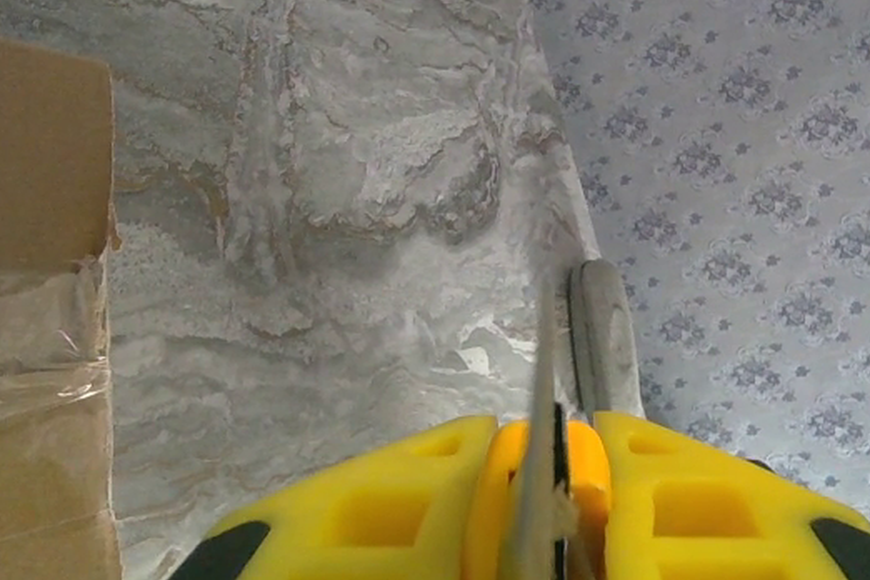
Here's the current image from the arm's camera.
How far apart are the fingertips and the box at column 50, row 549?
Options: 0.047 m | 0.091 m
0.091 m
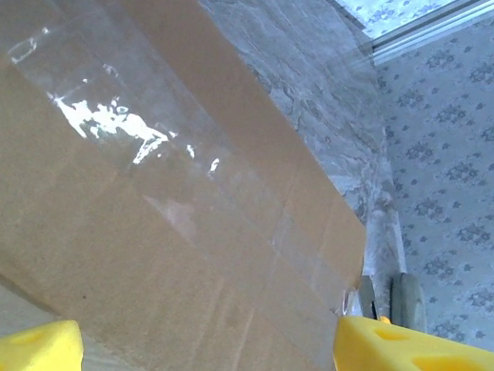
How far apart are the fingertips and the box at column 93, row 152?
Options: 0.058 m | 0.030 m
0.058 m
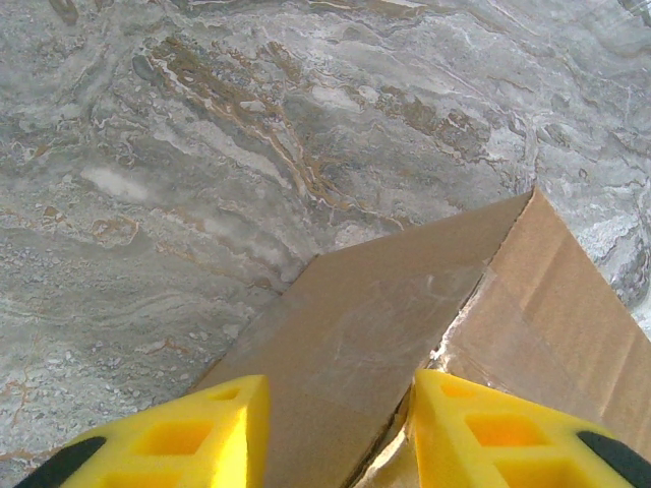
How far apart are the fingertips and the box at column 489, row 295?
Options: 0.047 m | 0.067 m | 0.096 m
0.047 m
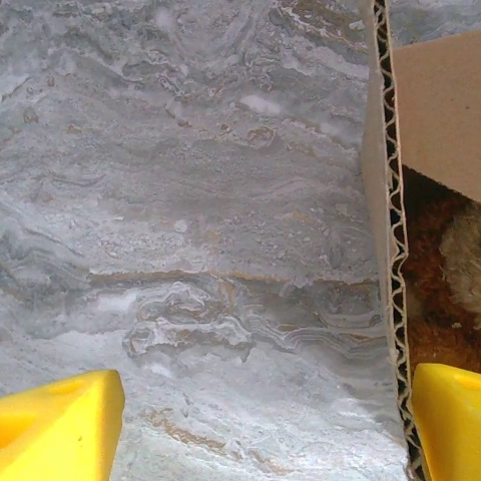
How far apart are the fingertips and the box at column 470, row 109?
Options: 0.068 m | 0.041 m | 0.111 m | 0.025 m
0.111 m
